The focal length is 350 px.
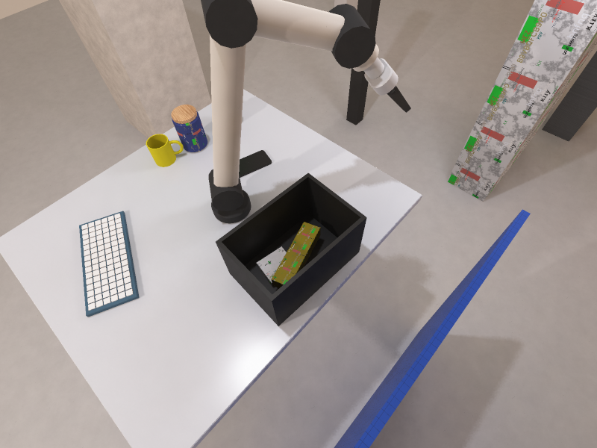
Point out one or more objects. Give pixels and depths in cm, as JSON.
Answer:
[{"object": "jar", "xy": [189, 128], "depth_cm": 112.0}, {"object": "phone", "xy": [254, 163], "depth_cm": 116.4}, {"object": "box", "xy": [297, 254], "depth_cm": 90.1}, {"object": "keyboard", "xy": [107, 263], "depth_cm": 96.2}]

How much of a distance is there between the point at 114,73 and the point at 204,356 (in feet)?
6.64

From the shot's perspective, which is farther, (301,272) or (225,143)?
(225,143)

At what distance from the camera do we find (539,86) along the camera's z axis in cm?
154.3

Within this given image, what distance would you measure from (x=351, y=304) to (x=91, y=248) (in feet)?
4.11

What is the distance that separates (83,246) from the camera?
3.264 feet

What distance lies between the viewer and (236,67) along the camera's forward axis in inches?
26.61

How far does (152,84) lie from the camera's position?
7.008ft

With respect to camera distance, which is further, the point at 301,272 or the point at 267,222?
the point at 267,222

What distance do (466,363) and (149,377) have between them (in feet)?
4.74

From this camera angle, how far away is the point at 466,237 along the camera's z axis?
6.652ft

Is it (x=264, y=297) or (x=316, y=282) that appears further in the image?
(x=316, y=282)

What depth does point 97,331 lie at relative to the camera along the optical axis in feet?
2.87

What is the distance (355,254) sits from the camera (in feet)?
3.17

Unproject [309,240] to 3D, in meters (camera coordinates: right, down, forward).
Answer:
(0.029, 0.042, 0.924)

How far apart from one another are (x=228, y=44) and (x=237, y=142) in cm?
24.8

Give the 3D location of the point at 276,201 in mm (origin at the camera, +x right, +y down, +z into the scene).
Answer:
(-55, -57, 871)

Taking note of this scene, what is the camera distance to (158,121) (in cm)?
231.2
